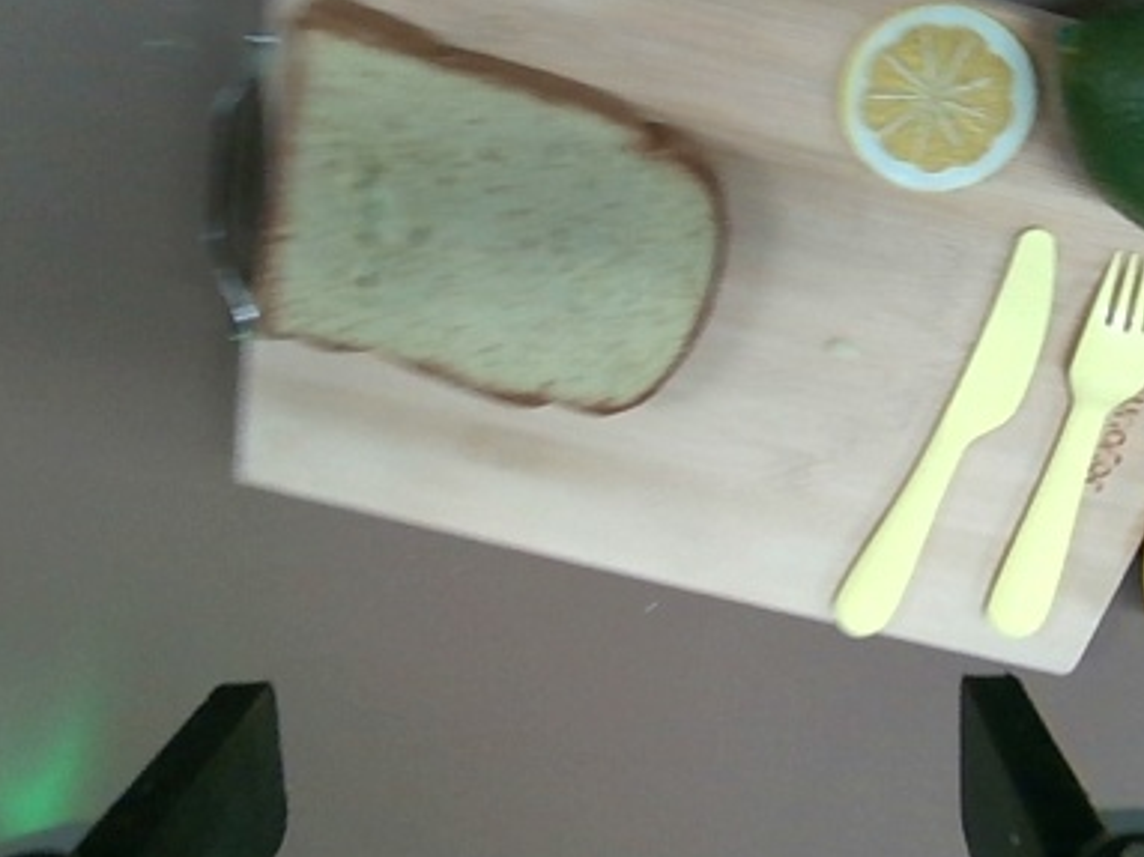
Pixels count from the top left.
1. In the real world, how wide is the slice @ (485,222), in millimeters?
Maybe 143 millimeters.
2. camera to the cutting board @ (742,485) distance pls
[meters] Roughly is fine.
The depth is 0.42 meters.
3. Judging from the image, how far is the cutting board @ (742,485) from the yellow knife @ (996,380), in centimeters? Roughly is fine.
It comes to 10 centimeters.
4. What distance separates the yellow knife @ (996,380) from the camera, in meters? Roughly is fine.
The yellow knife @ (996,380) sits about 0.39 meters away.
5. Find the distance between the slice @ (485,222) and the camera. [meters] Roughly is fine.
I'd estimate 0.37 meters.
